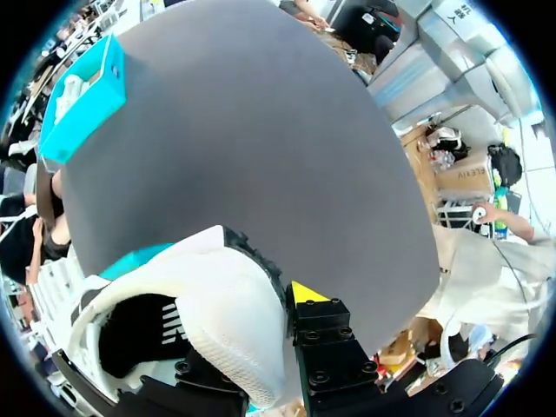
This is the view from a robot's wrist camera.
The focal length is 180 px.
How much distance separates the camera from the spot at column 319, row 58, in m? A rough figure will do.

Looks like 0.40 m.

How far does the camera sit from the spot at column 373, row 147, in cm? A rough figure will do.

That's 41 cm.

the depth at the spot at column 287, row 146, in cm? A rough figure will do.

That's 37 cm.

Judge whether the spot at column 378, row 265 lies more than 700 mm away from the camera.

no

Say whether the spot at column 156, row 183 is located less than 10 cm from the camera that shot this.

no

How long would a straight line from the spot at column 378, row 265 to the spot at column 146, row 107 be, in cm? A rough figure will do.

It comes to 70 cm.

